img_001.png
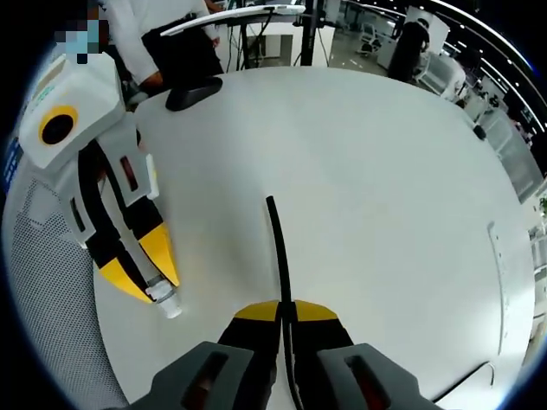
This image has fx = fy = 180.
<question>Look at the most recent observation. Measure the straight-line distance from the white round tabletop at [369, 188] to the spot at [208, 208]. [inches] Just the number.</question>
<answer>6.2</answer>
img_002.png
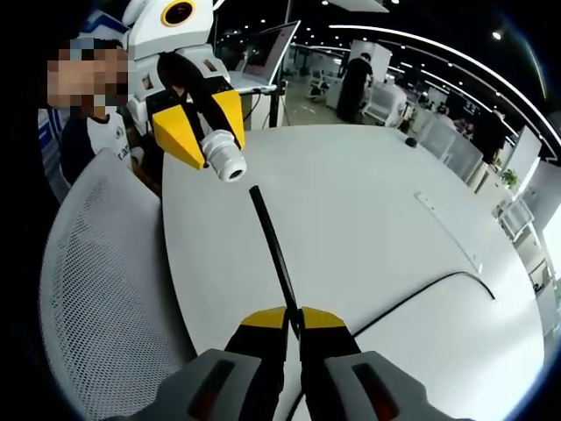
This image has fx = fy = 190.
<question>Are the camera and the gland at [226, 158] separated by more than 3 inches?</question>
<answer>Yes</answer>
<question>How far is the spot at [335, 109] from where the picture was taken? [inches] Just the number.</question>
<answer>125.9</answer>
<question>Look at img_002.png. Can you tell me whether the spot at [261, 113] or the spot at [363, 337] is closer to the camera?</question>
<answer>spot at [363, 337]</answer>
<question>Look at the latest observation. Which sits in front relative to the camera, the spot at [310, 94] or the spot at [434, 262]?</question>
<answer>spot at [434, 262]</answer>
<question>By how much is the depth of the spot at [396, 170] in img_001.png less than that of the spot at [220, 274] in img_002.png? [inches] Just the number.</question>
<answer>1.9</answer>
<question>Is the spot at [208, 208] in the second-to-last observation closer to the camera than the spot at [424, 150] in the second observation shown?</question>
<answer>Yes</answer>
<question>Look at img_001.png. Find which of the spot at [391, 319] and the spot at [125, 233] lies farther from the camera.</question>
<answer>spot at [125, 233]</answer>
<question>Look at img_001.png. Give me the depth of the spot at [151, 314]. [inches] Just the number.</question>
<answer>4.4</answer>
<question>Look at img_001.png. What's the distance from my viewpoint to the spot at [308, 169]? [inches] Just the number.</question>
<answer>7.0</answer>
